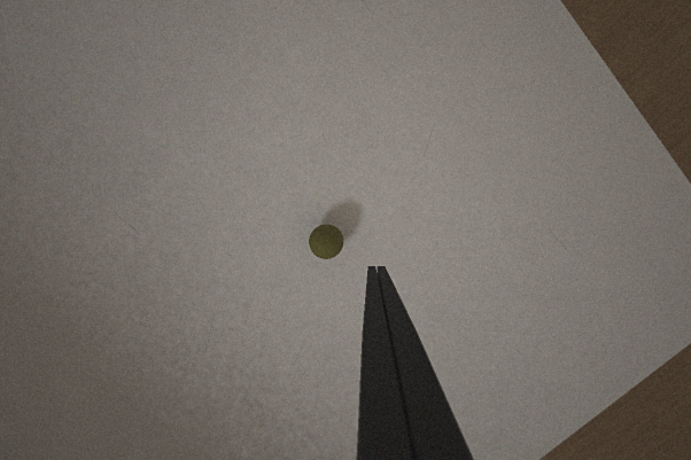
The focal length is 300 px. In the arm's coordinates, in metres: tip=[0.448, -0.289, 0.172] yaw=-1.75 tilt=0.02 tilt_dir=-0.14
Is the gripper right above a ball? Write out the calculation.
Ball: pixel (326, 241)
Going straight down, the gripper lands at: (364, 208)
Gap right in the picture ≈ -0.043 m
Gap up in the picture ≈ -0.029 m
Picture right, in the arm's axes = (cos(yaw), sin(yaw)) = (cos(-1.75), sin(-1.75)) = (-0.178, -0.984)
Picture up, in the arm's axes = (-sin(yaw), cos(yaw)) = (0.984, -0.178)
Move = gap right · picture right + gap up · picture up = -0.043 · (-0.178, -0.984) + (-0.029) · (0.984, -0.178) = (-0.021, 0.047) m
Target = tip + move = (0.448, -0.289) + (-0.021, 0.047) = (0.427, -0.242) m
Distance to move = √((-0.021)² + 0.047²) = 0.051 m
Lined up (within 0.02 m)? 0.051 ≥ 0.02, so no
